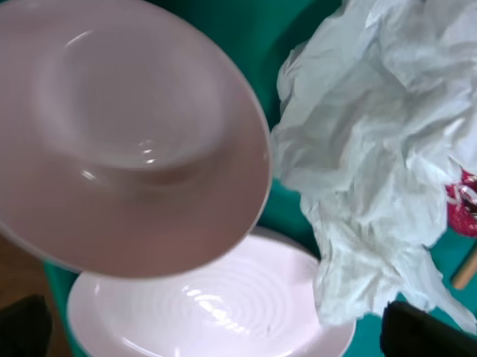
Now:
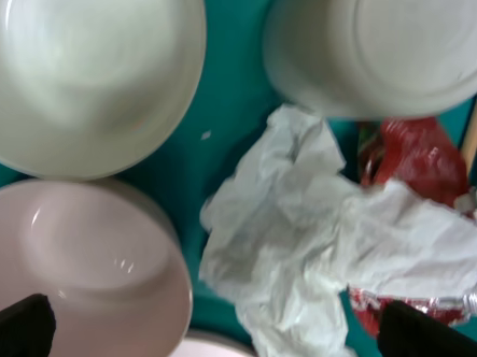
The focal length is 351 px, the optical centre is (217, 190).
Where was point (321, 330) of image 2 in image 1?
[413, 227]
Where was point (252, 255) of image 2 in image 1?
[339, 134]
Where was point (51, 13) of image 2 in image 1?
out of view
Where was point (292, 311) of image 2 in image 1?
[382, 203]
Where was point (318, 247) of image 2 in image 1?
[437, 122]
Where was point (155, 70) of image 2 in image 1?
out of view
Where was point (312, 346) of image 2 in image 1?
[394, 244]
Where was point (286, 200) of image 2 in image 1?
[399, 54]
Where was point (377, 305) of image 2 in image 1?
out of view
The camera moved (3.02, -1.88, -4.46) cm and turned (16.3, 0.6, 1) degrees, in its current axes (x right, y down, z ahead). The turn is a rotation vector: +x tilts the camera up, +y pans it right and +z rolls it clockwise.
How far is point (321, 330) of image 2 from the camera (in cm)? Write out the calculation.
Same point in image 1: (413, 227)
Lens distortion: small
Corrected for the turn = (413, 227) rotated by (-16.3, -0.6, -1) degrees = (424, 330)
Disparity in x = 424 - 321 = 103 px
Pixels from centre = 424 - 217 = 207 px
Depth = (focal length * move right - pixels from centre * move ahead) / disparity = (351 * 3.02 - 207 * (-4.46)) / 103 = (1060.02 - (-923.22)) / 103 = 1983.24 / 103 = 19.3 cm
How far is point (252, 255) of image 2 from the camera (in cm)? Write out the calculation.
Same point in image 1: (339, 134)
Lens distortion: small
Corrected for the turn = (339, 134) rotated by (-16.3, -0.6, -1) degrees = (334, 232)
Disparity in x = 334 - 252 = 82 px
Pixels from centre = 334 - 217 = 117 px
Depth = (focal length * move right - pixels from centre * move ahead) / disparity = (351 * 3.02 - 117 * (-4.46)) / 82 = (1060.02 - (-521.82)) / 82 = 1581.84 / 82 = 19.3 cm
